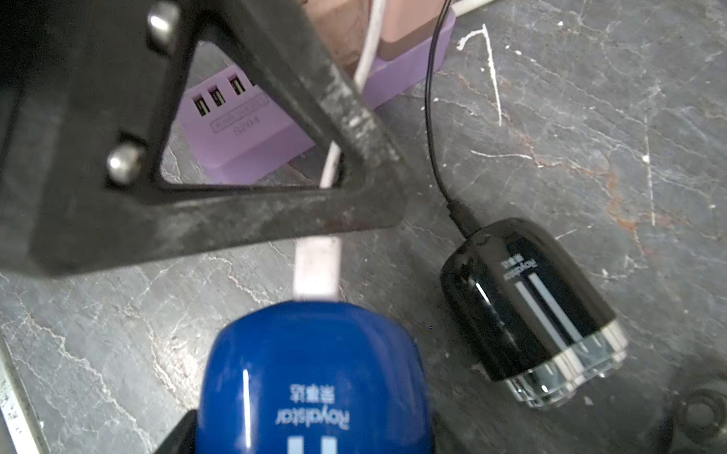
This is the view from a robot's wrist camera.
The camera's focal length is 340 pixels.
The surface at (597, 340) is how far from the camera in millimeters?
144 mm

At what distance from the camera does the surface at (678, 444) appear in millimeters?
160 mm

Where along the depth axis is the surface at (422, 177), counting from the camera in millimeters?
200 mm

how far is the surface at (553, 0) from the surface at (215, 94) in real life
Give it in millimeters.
223 mm

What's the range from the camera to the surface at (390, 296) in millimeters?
179 mm

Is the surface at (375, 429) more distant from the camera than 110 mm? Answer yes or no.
no

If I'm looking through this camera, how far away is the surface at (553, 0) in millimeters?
241 mm

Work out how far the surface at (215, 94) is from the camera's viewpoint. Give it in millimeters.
174 mm

